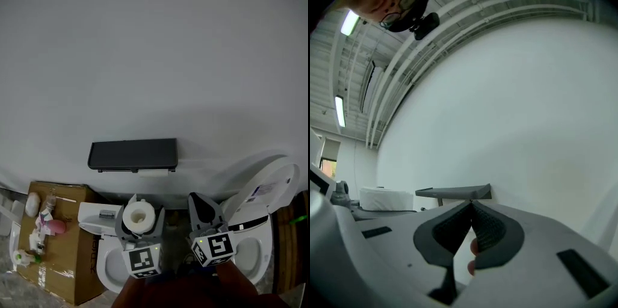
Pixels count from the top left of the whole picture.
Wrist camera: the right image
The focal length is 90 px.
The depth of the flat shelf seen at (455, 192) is twenty-two centimetres.
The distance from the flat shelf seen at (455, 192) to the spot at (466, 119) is thirty-one centimetres.
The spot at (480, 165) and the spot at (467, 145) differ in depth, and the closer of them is the spot at (480, 165).
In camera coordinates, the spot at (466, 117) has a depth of thirty-nine centimetres.
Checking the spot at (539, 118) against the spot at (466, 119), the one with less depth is the spot at (539, 118).
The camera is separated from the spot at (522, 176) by twenty-two centimetres.
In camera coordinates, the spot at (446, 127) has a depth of forty-seven centimetres.
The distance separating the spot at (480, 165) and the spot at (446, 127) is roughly twenty-eight centimetres.
